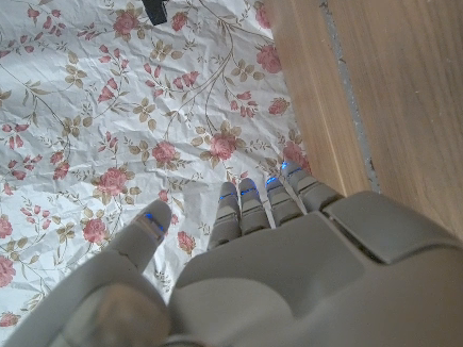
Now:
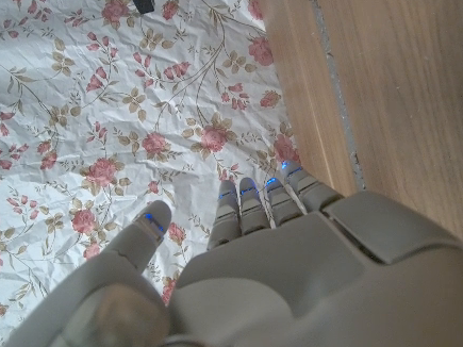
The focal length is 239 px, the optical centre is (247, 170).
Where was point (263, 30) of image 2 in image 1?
[271, 38]
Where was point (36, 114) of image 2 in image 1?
[50, 125]
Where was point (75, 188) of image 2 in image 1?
[86, 198]
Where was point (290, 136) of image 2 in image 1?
[299, 143]
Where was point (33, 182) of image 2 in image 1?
[46, 192]
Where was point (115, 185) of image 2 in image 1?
[125, 194]
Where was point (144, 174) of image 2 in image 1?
[154, 182]
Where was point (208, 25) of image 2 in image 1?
[216, 34]
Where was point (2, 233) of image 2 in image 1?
[15, 243]
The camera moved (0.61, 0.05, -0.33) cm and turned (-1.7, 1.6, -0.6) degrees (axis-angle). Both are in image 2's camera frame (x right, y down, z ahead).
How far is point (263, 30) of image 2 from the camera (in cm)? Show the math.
Match in image 1: (271, 38)
Lens distortion: small, but non-square pixels can throw off triangulation
Depth ~ 51.1 cm
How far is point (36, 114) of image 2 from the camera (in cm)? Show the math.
Match in image 1: (50, 125)
Lens distortion: small
Corrected for the turn = (50, 125) rotated by (1.7, -1.6, 0.6) degrees = (38, 114)
Disparity in x = 38 - 36 = 2 px, too small to triangulate
Depth ~ 49.5 cm
